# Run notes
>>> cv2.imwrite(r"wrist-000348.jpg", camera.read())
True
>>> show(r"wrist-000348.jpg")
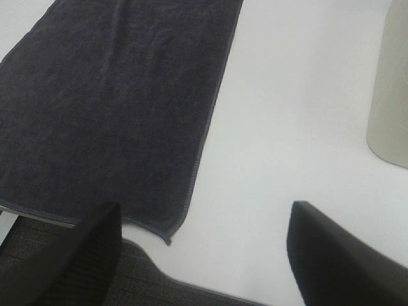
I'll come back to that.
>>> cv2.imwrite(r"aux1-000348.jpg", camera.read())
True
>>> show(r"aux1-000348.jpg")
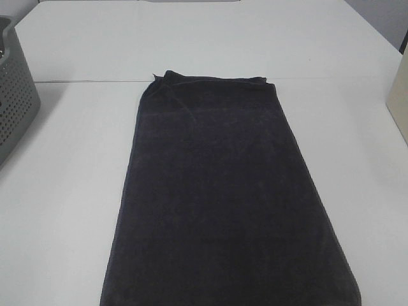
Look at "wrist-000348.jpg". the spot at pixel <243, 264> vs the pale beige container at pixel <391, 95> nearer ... The spot at pixel <243, 264>
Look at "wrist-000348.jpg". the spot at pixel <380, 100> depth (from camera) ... 0.428 metres
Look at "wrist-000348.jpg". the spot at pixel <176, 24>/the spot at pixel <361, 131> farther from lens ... The spot at pixel <176, 24>
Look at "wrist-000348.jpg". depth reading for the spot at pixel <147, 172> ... 0.379 metres
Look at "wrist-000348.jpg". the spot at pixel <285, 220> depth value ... 0.348 metres
